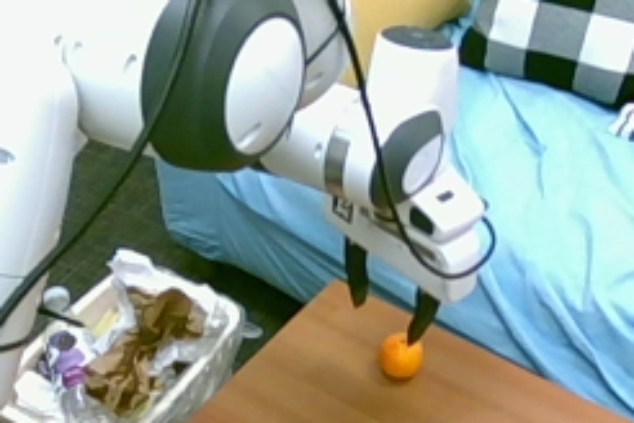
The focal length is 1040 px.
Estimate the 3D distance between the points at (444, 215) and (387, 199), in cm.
11.0
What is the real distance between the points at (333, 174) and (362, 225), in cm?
20.2
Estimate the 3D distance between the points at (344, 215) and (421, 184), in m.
0.204
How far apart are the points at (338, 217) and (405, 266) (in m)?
0.103
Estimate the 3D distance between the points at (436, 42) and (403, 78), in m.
0.052
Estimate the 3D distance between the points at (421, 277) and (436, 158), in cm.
16.7
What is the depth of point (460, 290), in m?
1.050
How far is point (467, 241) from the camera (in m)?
1.028
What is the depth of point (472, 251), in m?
1.035
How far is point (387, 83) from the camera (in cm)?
91.4
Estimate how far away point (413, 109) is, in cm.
91.2
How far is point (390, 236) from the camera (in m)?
1.083
